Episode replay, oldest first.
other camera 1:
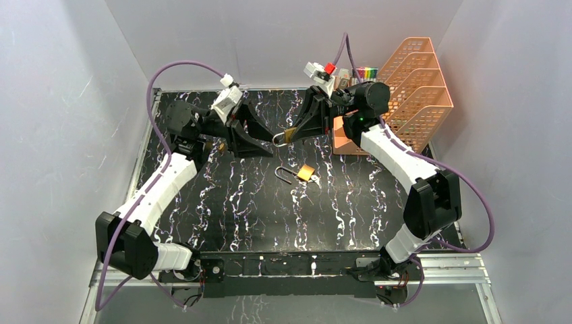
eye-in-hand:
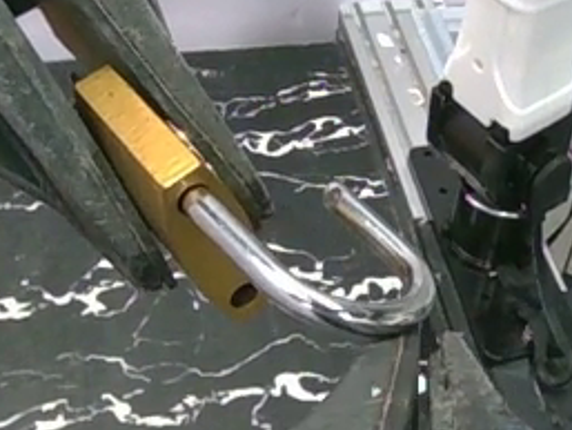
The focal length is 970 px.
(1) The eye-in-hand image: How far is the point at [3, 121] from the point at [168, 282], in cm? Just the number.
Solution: 3.6
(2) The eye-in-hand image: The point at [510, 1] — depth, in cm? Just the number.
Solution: 48.5
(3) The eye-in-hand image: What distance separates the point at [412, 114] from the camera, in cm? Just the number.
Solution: 77.2
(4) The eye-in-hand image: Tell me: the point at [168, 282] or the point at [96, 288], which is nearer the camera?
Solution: point at [168, 282]
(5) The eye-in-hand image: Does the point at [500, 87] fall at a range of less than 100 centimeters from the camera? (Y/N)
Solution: Y.
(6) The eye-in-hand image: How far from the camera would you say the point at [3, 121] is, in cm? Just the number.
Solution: 15.8
